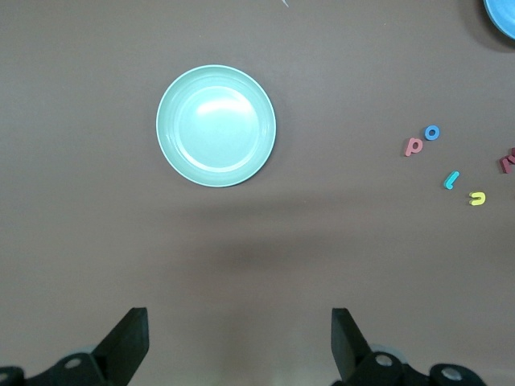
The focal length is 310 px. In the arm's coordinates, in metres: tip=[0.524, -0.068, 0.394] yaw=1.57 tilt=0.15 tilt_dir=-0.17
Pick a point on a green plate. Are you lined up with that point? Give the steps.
Green plate: at (215, 125)
Going straight down, the gripper lands at: (259, 179)
Error right in the image ≈ -0.072 m
Error up in the image ≈ 0.096 m
Image right, in the arm's axes = (cos(yaw), sin(yaw)) = (cos(1.57), sin(1.57)) = (0.001, 1.000)
Image up, in the arm's axes = (-sin(yaw), cos(yaw)) = (-1.000, 0.001)
Move = error right * image right + error up * image up = -0.072 * (0.001, 1.000) + 0.096 * (-1.000, 0.001) = (-0.096, -0.072) m
Goal = tip + move = (0.524, -0.068) + (-0.096, -0.072) = (0.428, -0.140) m
Distance to move = sqrt((-0.096)^2 + (-0.072)^2) = 0.120 m
Lined up (within 0.02 m)? 0.120 >= 0.02, so no
